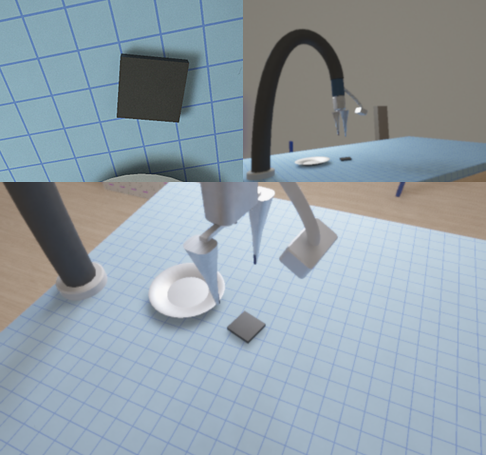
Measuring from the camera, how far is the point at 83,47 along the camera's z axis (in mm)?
197

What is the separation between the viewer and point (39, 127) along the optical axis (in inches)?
8.88

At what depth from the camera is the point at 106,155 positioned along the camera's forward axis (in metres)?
0.232

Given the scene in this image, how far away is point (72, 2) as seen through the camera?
186 millimetres

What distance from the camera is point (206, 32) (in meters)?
0.186

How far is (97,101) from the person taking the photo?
0.213m

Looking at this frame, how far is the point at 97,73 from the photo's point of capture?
0.204m

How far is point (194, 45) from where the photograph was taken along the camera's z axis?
0.190m

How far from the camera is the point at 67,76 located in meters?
0.206
